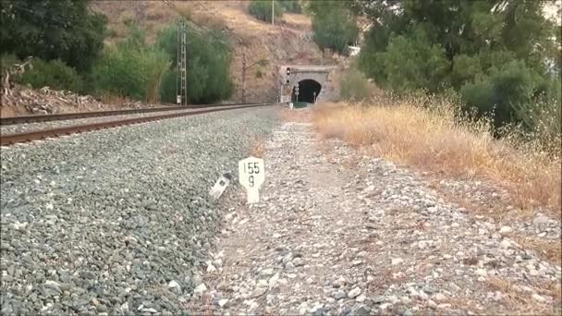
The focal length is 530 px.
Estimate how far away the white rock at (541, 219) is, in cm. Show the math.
Endpoints: (533, 219), (549, 219)
True size ≈ 15.1 cm
Size in the image = 549 − 533 = 16 px
Distance = focal length × true size / size in the image = 530 × 15.1 / 16 = 500.2 cm
